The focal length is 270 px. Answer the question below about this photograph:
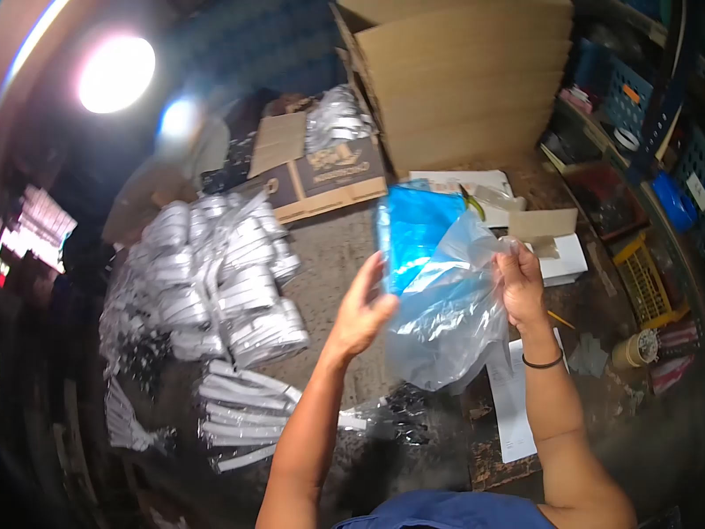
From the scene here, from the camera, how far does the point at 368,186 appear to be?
719 mm

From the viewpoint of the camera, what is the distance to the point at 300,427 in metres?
0.315

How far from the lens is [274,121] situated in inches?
32.74

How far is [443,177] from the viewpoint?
817mm

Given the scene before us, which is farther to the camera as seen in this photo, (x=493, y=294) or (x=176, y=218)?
(x=176, y=218)

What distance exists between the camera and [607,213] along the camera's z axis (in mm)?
699

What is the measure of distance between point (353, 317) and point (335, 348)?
4.8 cm

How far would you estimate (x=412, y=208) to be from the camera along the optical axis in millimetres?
734

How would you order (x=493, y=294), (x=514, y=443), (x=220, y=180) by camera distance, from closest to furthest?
(x=493, y=294) < (x=514, y=443) < (x=220, y=180)

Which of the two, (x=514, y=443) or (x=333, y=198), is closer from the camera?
(x=514, y=443)

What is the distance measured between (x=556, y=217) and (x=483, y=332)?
464mm

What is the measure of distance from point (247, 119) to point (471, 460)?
1.511 metres

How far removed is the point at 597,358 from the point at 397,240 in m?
0.639

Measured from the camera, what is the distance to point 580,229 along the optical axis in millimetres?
621

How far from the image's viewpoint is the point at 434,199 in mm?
753

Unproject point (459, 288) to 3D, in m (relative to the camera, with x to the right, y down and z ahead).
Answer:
(0.133, 0.030, 0.319)

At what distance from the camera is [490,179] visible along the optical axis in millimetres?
773

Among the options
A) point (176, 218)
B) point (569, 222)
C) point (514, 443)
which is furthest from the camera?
point (176, 218)

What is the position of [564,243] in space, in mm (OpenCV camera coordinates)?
(543, -58, 539)

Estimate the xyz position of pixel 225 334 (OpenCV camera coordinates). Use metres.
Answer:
(-0.355, 0.188, 0.674)

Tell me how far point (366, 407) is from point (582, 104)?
103.7cm

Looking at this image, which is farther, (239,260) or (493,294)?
(239,260)

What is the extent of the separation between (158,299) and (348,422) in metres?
0.711
